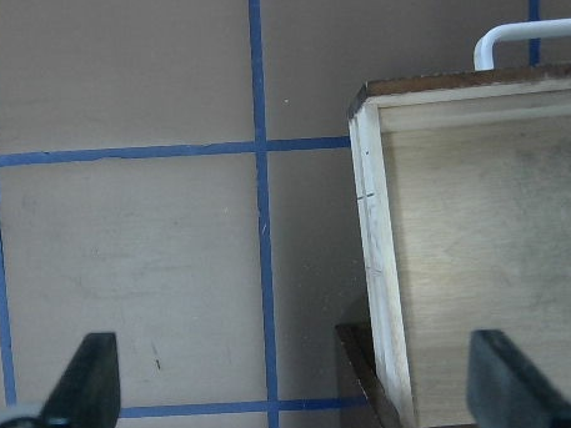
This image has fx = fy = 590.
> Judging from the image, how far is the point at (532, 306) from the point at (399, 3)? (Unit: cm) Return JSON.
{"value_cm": 27.2}
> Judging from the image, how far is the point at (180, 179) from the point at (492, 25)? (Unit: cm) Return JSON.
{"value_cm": 30.2}
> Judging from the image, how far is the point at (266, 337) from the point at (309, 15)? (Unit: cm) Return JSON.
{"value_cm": 28.7}
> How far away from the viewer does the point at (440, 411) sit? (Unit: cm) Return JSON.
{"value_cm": 40.6}
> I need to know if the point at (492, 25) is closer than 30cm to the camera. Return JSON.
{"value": false}
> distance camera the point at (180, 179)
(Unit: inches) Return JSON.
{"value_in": 20.2}
